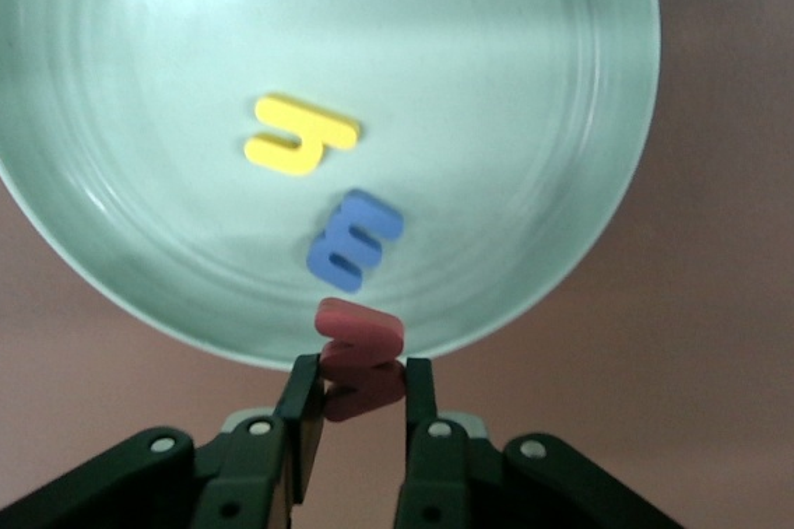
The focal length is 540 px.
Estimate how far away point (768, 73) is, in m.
0.180
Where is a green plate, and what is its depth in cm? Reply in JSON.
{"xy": [561, 237], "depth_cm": 18.1}
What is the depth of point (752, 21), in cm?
17.2
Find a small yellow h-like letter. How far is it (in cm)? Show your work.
Location: (298, 132)
Opposite edges: (289, 174), (312, 104)
Span in pixels = √((312 − 289)² + (174 − 104)²) = 74 px
Real span ≈ 2.4 cm
Depth = focal length × real span ÷ span in pixels = 540 × 2.4 ÷ 74 = 17.5 cm
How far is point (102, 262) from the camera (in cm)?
18.6
